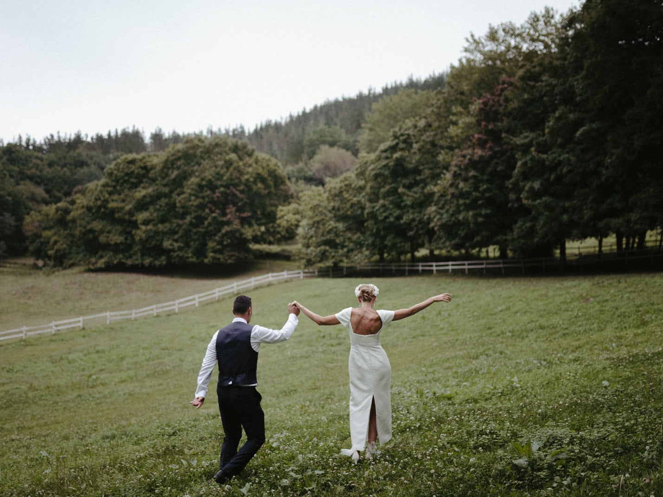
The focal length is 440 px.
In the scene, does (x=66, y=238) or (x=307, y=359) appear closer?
(x=307, y=359)

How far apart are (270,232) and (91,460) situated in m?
45.3

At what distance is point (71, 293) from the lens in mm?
36922

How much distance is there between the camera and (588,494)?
4.15m

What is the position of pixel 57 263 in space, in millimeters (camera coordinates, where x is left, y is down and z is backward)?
(32147, 1723, -50650)

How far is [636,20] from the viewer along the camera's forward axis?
20.1m

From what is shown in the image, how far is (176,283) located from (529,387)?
38.9 metres

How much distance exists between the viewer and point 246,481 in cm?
555

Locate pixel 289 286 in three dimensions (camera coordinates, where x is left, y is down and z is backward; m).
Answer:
(3.41, 3.13, -35.70)

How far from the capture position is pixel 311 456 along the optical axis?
19.9 feet

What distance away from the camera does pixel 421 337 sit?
18.0m

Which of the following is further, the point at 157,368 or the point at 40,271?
the point at 40,271

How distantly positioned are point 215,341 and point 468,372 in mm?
8152

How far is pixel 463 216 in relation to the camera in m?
28.5

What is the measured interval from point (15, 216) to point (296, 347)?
66.6 metres

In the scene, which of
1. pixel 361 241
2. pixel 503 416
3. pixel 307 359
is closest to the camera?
pixel 503 416

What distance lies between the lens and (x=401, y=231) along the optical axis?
37304 mm

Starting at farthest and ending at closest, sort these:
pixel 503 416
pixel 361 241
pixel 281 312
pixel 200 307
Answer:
pixel 361 241 → pixel 200 307 → pixel 281 312 → pixel 503 416

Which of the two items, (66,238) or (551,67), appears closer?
(551,67)

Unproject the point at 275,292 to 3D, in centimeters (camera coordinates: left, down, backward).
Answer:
(445, 344, -3455)

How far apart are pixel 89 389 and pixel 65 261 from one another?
4038cm

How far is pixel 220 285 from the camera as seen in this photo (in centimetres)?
3995

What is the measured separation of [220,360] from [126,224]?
49737 mm
